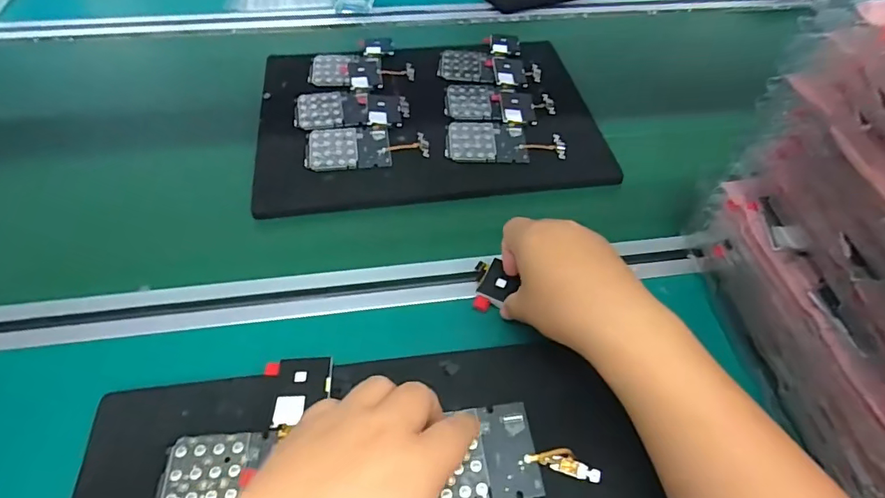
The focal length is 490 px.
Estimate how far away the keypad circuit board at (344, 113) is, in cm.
51.4
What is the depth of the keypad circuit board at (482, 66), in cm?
56.6
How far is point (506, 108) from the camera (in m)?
0.522
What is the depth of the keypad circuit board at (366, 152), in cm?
48.0
